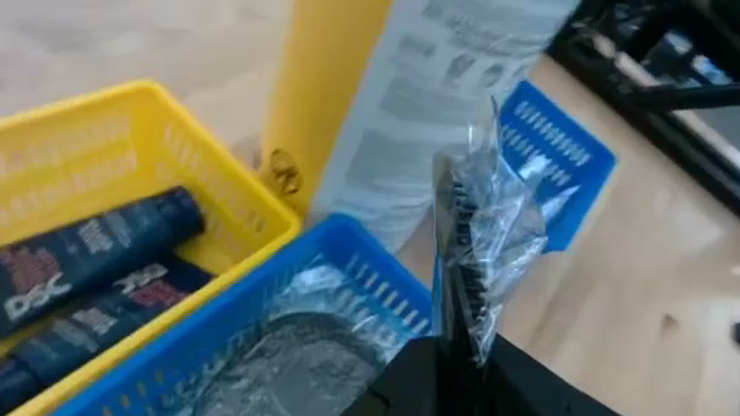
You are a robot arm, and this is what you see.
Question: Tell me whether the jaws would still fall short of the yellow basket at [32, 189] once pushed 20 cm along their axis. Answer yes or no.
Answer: No

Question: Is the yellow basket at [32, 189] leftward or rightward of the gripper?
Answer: Left

